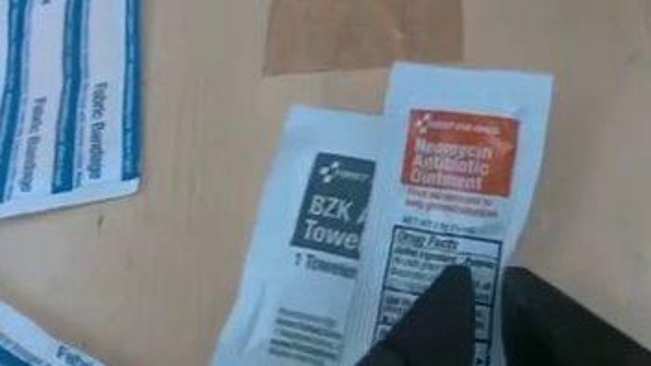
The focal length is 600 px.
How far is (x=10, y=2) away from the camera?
0.485 feet

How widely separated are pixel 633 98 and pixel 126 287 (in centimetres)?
9.7

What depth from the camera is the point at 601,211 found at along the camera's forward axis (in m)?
0.09

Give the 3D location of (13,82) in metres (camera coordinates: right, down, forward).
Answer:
(-0.065, -0.021, 0.140)

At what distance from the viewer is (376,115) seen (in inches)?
4.42

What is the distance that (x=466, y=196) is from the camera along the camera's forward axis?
0.10m

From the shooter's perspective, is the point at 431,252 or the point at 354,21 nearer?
the point at 431,252

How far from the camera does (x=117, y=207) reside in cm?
12.2

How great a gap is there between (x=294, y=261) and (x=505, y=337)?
0.125 ft

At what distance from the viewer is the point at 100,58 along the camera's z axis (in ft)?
0.45

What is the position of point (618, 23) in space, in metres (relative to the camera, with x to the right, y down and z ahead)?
(0.054, -0.030, 0.103)

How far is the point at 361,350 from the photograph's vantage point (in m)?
0.10

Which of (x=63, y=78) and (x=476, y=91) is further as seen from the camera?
(x=63, y=78)

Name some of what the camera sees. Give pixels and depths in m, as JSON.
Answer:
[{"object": "dark-labelled towelette packet", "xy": [306, 268], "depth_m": 0.106}, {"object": "orange-labelled packet", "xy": [454, 224], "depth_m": 0.100}]

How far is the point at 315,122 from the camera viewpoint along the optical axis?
0.12 meters

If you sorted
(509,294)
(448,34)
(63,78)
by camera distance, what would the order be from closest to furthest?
(509,294), (448,34), (63,78)

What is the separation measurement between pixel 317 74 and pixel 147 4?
0.144 ft

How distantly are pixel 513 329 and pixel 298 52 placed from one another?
0.07 m
